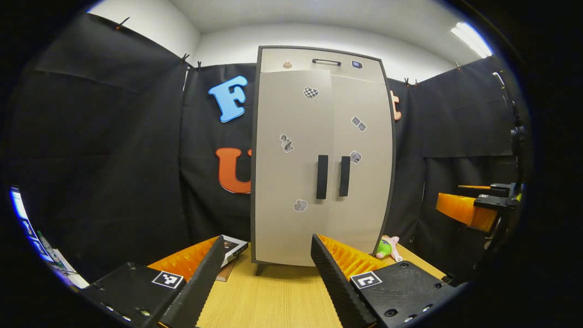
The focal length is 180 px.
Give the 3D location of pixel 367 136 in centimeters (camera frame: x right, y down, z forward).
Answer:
(25.0, -9.9, 52.6)

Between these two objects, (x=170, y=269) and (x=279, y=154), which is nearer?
(x=170, y=269)

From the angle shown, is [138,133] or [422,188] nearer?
[138,133]

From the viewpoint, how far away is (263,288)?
0.497 metres

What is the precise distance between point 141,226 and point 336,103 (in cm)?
103.0

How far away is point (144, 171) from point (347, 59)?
1.056 metres

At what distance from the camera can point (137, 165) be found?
58.1cm

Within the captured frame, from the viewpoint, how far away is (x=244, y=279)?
1.762 feet

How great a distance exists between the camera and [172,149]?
80.9cm

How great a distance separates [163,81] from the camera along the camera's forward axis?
0.665 m

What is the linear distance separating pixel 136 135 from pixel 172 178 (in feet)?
1.147

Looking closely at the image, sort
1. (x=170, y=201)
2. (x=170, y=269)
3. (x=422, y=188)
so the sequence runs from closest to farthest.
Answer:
(x=170, y=269) < (x=170, y=201) < (x=422, y=188)

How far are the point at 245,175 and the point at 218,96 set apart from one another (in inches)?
23.00

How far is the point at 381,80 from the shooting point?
546 millimetres

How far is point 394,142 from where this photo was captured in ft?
1.767

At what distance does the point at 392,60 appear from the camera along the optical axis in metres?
1.291

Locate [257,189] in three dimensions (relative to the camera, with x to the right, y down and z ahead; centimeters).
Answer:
(-10.1, 8.7, 52.0)

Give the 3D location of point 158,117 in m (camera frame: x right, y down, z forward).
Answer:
(-0.689, -0.282, 0.685)

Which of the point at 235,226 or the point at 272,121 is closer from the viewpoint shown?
the point at 272,121

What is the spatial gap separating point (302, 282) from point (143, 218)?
2.648ft

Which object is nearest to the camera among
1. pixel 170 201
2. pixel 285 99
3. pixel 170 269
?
pixel 170 269

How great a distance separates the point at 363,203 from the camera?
0.545m

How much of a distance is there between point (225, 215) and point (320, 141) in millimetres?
794
